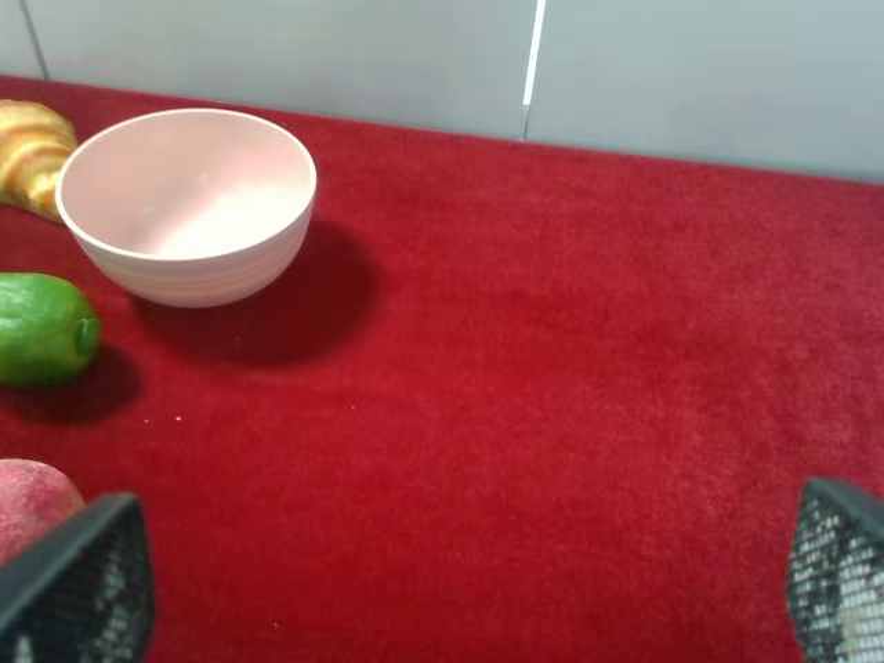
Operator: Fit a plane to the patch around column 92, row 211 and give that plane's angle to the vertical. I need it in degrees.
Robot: 18
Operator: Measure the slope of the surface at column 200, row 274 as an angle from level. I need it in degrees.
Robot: 75
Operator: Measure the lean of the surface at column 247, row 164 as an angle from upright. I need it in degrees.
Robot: 14
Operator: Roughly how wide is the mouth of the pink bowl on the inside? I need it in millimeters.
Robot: 134
